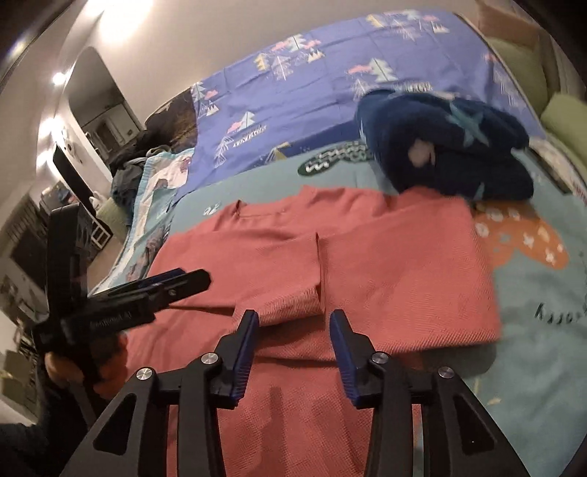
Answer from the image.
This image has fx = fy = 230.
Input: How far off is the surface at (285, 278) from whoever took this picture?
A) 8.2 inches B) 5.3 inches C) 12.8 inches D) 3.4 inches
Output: A) 8.2 inches
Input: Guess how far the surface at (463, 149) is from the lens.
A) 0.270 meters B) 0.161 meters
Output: B) 0.161 meters
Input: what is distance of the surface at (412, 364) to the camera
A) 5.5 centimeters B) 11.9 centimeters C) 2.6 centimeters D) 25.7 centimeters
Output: B) 11.9 centimeters
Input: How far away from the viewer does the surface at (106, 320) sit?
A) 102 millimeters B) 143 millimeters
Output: A) 102 millimeters
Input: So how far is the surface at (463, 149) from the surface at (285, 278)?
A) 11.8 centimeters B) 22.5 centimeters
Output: B) 22.5 centimeters
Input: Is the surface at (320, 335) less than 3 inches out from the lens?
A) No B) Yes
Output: A) No
